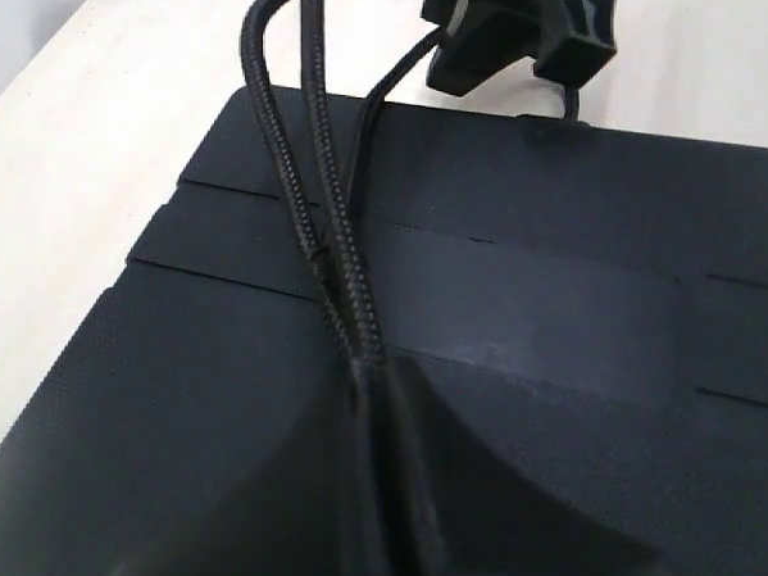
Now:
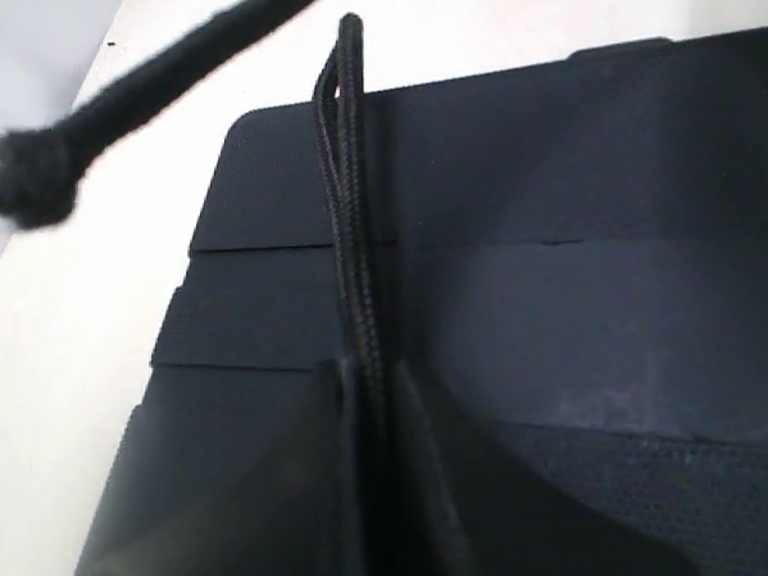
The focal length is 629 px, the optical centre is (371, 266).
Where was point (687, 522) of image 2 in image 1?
[524, 431]
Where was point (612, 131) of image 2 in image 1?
[534, 175]
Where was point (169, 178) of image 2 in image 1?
[143, 123]
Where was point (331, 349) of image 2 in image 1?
[291, 277]
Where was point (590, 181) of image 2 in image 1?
[512, 204]
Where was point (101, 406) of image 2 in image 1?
[33, 302]
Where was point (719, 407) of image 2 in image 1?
[562, 365]
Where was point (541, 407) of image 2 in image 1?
[444, 345]
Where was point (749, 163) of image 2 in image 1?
[618, 219]
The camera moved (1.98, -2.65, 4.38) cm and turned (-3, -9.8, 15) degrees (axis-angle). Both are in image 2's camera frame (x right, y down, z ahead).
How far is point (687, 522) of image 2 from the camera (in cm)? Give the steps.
Match in image 1: (524, 431)
Lens distortion: small
Corrected for the turn = (524, 431) rotated by (3, 9.8, -15) degrees = (677, 344)
Parallax in y = 344 - 522 = -178 px
Pixels from centre = 344 - 266 = 78 px
Depth = (focal length * move down - pixels from centre * move ahead) / parallax = (629 * (-2.65) - 78 * 4.38) / (-178) = (-1666.85 - 341.64) / (-178) = -2008.49 / (-178) = 11.3 cm
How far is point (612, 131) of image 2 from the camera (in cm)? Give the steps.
Match in image 1: (534, 175)
Lens distortion: small
Corrected for the turn = (534, 175) rotated by (3, 9.8, -15) degrees = (620, 78)
Parallax in y = 78 - 131 = -53 px
Pixels from centre = 78 - 266 = -188 px
Depth = (focal length * move down - pixels from centre * move ahead) / parallax = (629 * (-2.65) - (-188) * 4.38) / (-53) = (-1666.85 - (-823.44)) / (-53) = -843.41 / (-53) = 15.9 cm
